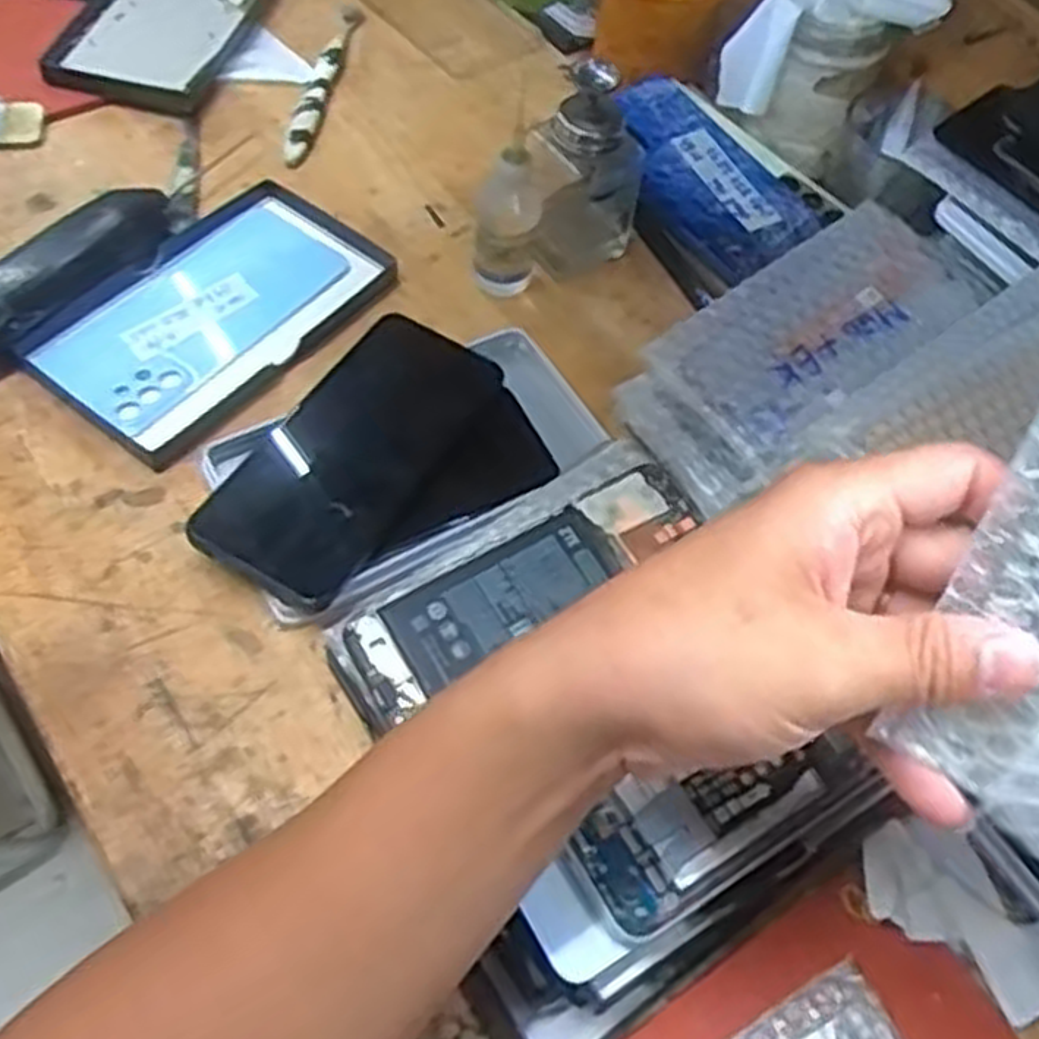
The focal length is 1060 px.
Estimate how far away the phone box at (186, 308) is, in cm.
56.3
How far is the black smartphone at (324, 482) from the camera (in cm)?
50.2
